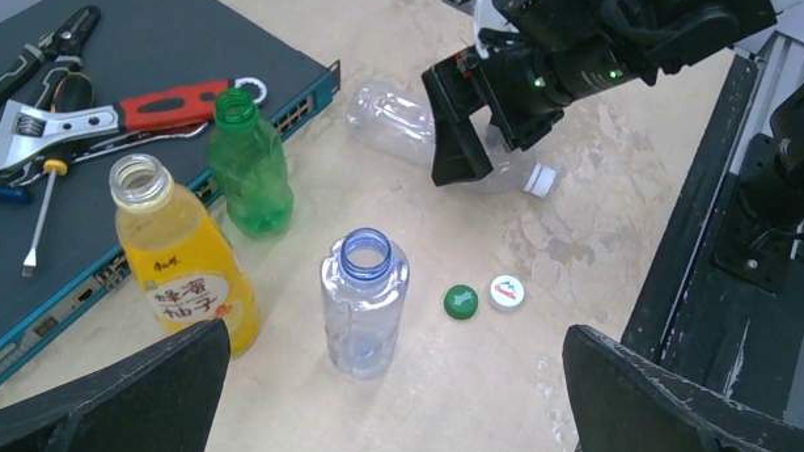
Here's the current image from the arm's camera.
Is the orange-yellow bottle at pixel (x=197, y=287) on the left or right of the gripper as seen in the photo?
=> Left.
